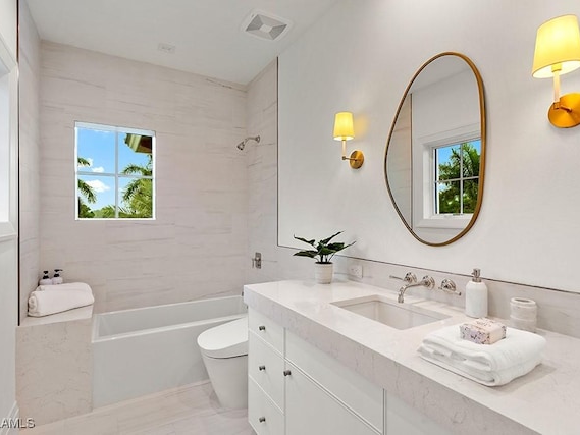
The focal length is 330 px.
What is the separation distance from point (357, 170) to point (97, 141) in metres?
2.84

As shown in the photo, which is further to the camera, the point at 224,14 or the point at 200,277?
the point at 200,277

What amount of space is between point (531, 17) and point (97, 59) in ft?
10.2

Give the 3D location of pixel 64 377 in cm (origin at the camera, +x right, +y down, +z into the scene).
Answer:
(-150, 106, 216)

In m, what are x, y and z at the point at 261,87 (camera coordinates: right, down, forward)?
(-0.28, -1.29, 3.22)

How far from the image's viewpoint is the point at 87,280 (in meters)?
2.79

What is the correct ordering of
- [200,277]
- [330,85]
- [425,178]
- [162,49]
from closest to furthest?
1. [425,178]
2. [330,85]
3. [162,49]
4. [200,277]

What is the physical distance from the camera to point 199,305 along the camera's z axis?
127 inches

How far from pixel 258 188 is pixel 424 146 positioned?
1.93 metres

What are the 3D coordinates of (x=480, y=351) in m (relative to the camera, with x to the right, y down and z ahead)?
(0.48, 0.34, 0.81)

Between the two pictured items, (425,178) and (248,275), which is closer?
(425,178)

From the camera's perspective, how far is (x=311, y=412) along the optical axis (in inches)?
52.0

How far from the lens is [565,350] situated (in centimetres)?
98

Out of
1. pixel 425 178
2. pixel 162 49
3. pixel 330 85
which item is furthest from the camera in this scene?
pixel 162 49

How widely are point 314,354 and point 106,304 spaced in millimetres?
2325

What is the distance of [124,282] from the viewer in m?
2.95

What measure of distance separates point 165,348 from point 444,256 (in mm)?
2089

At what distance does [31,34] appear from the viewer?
7.61 feet

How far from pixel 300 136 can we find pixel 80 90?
1935 mm

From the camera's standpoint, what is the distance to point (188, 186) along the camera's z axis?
10.7ft

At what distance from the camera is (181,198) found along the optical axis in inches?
127

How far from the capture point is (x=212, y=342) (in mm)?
2231

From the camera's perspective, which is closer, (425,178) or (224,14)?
(425,178)
